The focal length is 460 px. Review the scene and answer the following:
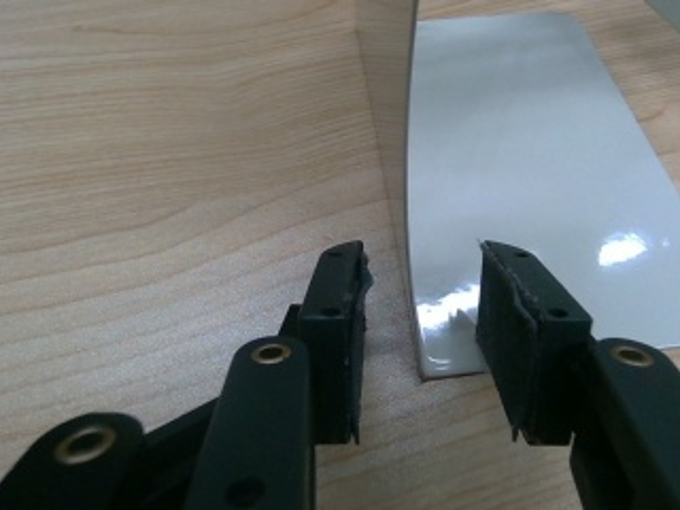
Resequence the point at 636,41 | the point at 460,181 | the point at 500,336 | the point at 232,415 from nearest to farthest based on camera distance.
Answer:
1. the point at 232,415
2. the point at 500,336
3. the point at 460,181
4. the point at 636,41

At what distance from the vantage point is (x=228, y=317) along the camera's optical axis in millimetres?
115

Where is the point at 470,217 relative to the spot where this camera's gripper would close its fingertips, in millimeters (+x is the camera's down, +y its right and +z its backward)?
(-18, 18, -15)

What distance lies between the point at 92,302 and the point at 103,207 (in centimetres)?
3.0

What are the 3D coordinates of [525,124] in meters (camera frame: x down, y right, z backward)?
(-0.043, 0.061, -0.146)

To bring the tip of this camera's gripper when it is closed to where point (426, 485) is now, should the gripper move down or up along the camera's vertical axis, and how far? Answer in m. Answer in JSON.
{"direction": "down", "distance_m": 0.040}

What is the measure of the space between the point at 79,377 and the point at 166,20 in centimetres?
13.7

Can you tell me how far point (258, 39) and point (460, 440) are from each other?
0.152m

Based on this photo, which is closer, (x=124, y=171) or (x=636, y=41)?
(x=124, y=171)

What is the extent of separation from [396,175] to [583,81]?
0.094 m

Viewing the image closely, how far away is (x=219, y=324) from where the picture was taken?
114 mm

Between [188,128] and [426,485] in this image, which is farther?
[188,128]

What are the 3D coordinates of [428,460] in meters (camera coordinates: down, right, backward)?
(0.043, 0.019, -0.096)

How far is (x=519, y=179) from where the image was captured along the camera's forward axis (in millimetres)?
134

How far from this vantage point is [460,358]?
10.6 centimetres

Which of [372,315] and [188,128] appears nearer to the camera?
[372,315]

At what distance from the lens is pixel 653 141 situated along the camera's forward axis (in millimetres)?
141

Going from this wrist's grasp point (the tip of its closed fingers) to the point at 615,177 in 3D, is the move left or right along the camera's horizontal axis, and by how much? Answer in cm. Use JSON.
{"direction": "right", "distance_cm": 6.4}

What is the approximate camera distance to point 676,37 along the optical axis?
0.554 feet

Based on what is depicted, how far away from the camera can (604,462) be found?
2.32 inches

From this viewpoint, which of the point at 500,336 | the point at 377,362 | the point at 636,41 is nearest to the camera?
the point at 500,336

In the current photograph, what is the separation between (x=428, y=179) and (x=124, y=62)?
0.378 feet

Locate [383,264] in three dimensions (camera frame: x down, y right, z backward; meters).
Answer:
(0.003, 0.012, -0.121)

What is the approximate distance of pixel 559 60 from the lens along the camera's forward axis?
0.162m

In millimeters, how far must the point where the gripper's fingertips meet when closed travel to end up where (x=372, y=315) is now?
13

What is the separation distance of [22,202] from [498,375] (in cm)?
13.4

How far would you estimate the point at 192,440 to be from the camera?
0.065m
